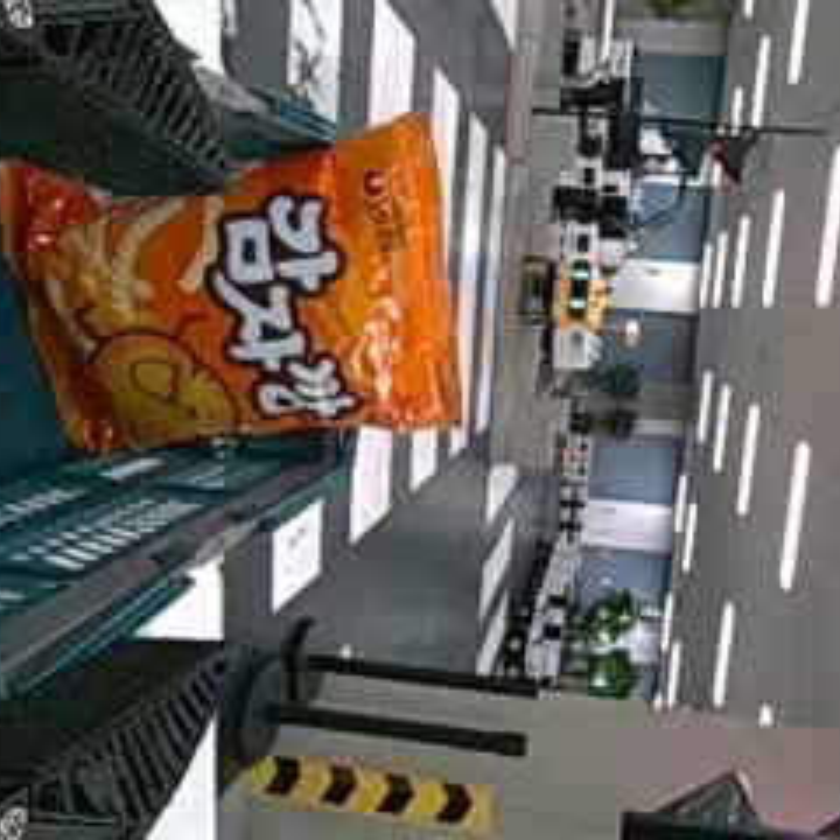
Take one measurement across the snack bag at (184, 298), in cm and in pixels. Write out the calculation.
True size ≈ 21.6 cm
Edge pixels: (31, 316), (441, 269)
Size in pixels = √((441 - 31)² + (316 - 269)²) = 413 px
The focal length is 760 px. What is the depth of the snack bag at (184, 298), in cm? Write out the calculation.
Depth = focal length × true size / size in pixels = 760 × 21.6 / 413 = 39.7 cm
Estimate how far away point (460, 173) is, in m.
4.603
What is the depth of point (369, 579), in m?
3.580
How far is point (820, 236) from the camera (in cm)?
643.7
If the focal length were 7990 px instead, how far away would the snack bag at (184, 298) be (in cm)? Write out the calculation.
Depth = focal length × true size / size in pixels = 7990 × 21.6 / 413 = 417.9 cm
